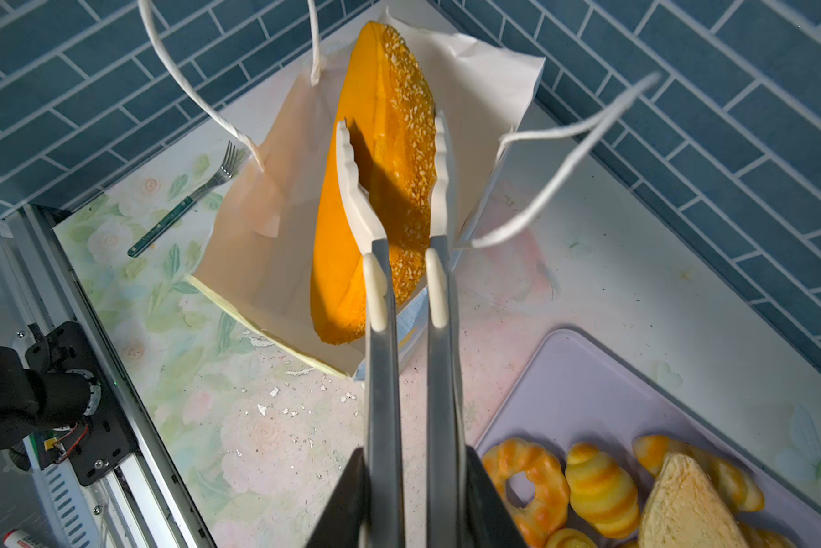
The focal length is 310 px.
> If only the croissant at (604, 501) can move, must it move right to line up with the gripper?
no
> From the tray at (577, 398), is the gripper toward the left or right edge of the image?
left
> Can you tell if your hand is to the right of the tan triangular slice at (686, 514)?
no
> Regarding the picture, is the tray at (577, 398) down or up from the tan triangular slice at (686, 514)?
up
